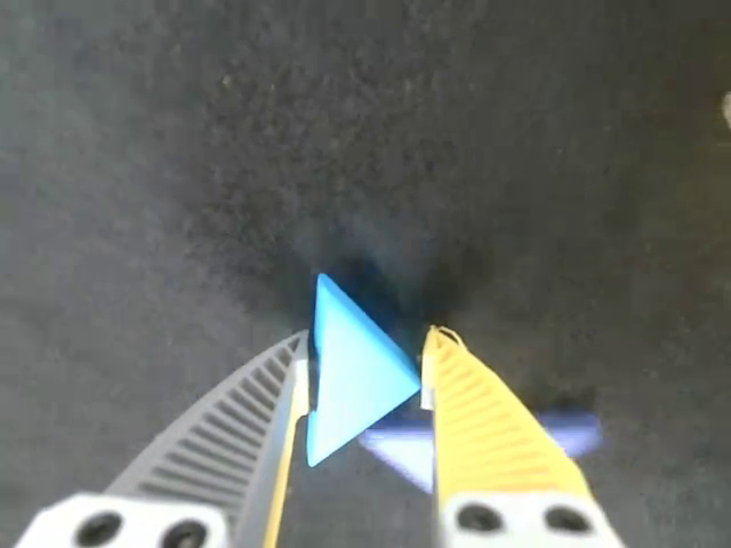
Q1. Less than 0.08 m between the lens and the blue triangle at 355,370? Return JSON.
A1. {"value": false}

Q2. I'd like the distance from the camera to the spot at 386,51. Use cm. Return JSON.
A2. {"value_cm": 9.0}

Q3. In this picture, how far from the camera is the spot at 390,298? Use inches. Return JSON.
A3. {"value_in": 4.5}

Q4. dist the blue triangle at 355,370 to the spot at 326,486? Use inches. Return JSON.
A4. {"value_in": 1.9}

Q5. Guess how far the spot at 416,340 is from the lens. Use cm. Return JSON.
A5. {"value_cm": 12.1}

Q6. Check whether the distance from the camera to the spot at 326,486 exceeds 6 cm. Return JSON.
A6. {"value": true}

